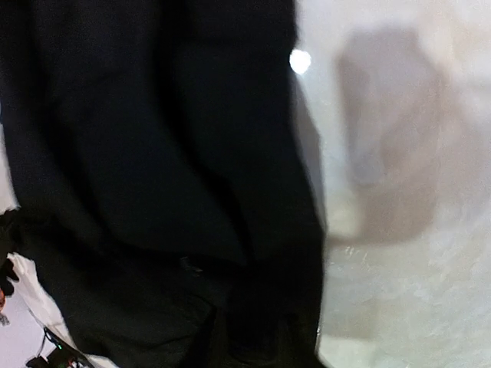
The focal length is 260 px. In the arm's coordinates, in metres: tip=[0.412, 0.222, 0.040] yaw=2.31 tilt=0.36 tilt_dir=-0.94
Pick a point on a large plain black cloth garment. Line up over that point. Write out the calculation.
Large plain black cloth garment: pixel (167, 222)
Where the gripper would land: (267, 280)
Offset right in the picture ≈ -0.050 m
Offset up in the picture ≈ 0.021 m
Picture right, in the arm's axes = (cos(yaw), sin(yaw)) = (cos(2.31), sin(2.31)) = (-0.674, 0.739)
Picture up, in the arm's axes = (-sin(yaw), cos(yaw)) = (-0.739, -0.674)
Move = offset right × picture right + offset up × picture up = -0.050 × (-0.674, 0.739) + 0.021 × (-0.739, -0.674) = (0.018, -0.051) m
Target = tip + move = (0.412, 0.222) + (0.018, -0.051) = (0.430, 0.171) m
Distance to move = √(0.018² + (-0.051)²) = 0.054 m
Already lined up (within 0.02 m)? 0.054 ≥ 0.02, so no
